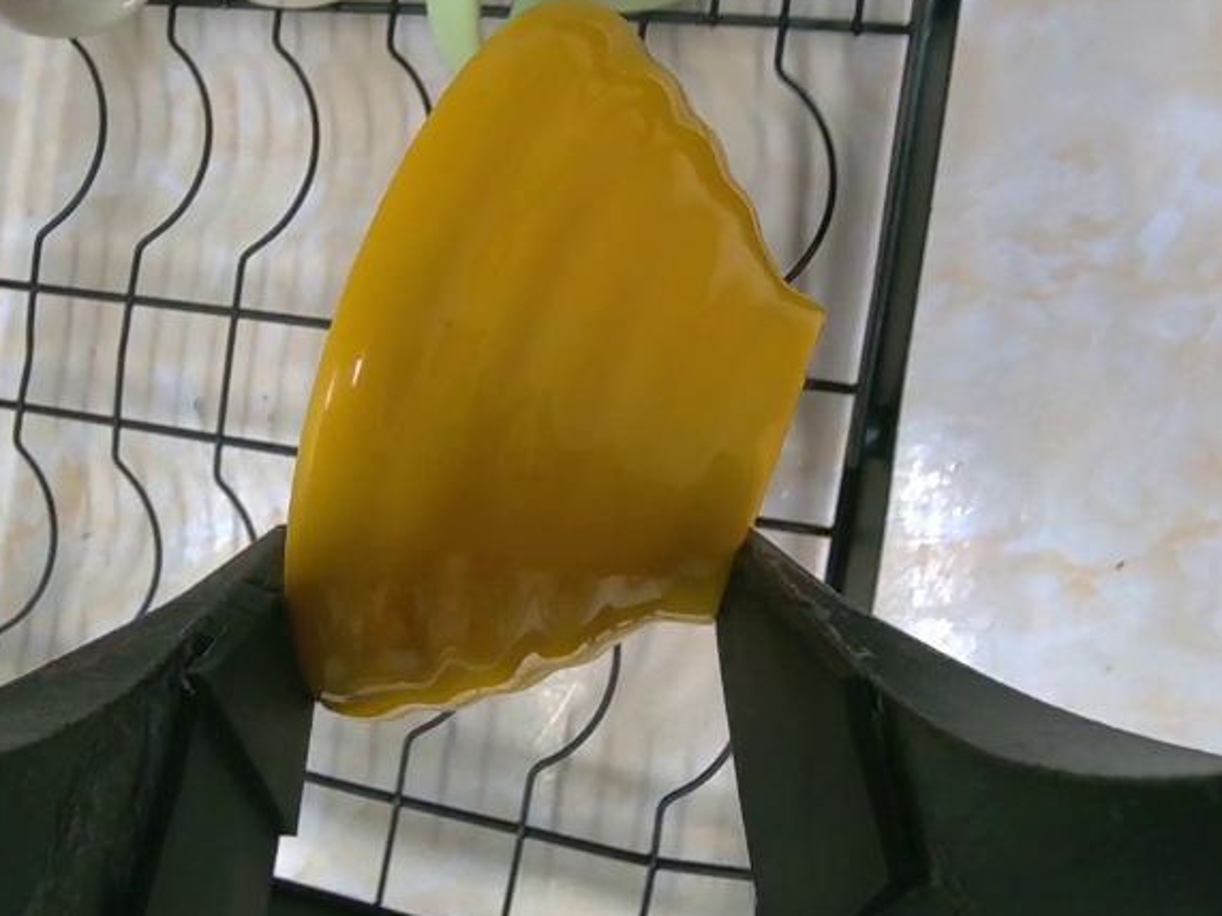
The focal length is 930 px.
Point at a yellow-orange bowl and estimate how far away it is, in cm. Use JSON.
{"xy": [544, 371], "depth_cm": 11.0}
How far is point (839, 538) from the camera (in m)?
0.232
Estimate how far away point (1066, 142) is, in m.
0.237
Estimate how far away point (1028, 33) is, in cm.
24.0
